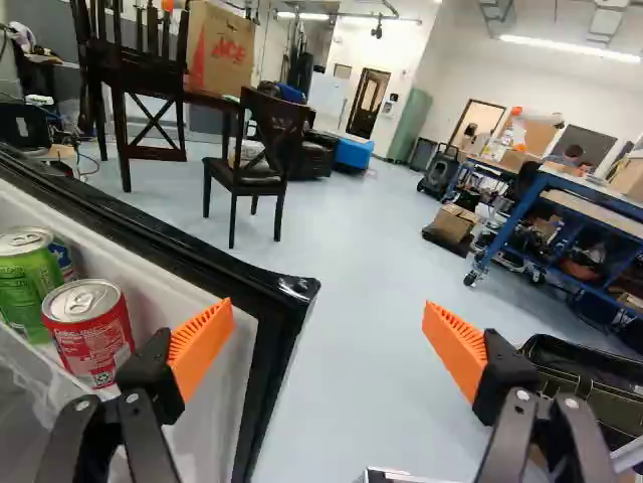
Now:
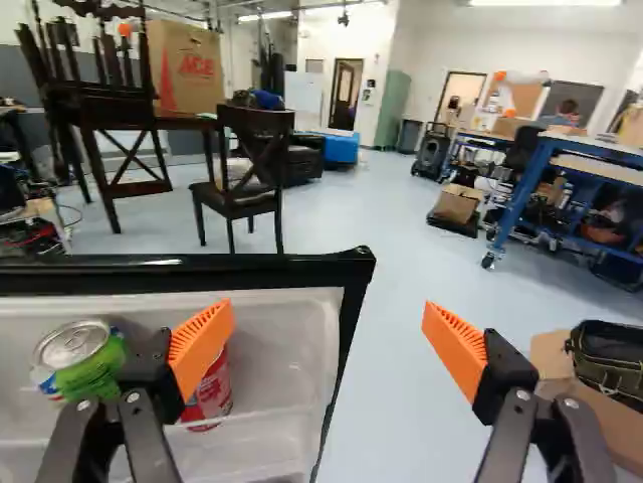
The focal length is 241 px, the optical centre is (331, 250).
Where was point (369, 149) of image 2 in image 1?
[381, 159]
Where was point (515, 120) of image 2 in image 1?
[524, 155]
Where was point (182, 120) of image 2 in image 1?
[207, 97]
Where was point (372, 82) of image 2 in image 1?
[395, 96]
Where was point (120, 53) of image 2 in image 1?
[160, 26]
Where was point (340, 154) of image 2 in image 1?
[351, 158]
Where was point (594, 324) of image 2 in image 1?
[546, 339]
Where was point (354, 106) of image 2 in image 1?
[374, 116]
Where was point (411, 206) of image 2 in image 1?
[409, 219]
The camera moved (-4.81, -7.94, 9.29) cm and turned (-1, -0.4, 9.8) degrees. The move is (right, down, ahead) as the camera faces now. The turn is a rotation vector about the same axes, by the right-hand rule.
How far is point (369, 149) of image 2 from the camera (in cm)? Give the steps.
Same point in image 1: (381, 159)
Lens distortion: small
Corrected for the turn = (381, 159) rotated by (1, 0.4, -9.8) degrees = (366, 147)
Disparity in x = 366 - 369 = -3 px, too small to triangulate
Depth: about 688.4 cm
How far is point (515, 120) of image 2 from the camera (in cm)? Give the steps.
Same point in image 1: (524, 155)
Lens distortion: small
Corrected for the turn = (524, 155) rotated by (1, 0.4, -9.8) degrees = (509, 117)
Disparity in x = 509 - 515 = -6 px, too small to triangulate
Depth: about 357.8 cm
